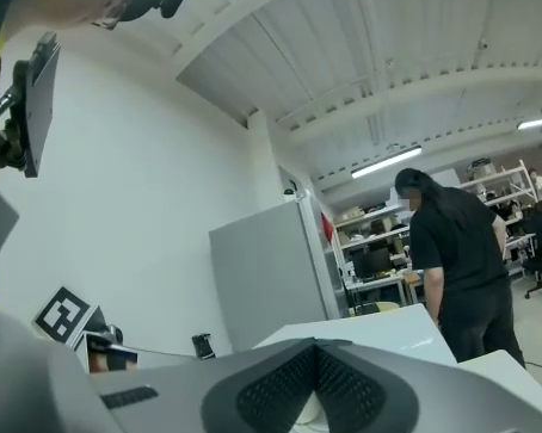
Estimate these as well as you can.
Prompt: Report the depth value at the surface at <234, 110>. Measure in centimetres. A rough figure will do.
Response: It's 194 centimetres away.

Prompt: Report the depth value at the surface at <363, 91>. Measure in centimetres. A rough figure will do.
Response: It's 176 centimetres away.

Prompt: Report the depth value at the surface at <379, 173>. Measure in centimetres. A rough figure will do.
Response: It's 336 centimetres away.

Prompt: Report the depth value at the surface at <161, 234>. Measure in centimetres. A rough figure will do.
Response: It's 85 centimetres away.

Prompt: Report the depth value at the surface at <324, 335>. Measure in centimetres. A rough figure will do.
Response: It's 36 centimetres away.

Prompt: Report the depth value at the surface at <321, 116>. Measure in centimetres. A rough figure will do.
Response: It's 214 centimetres away.

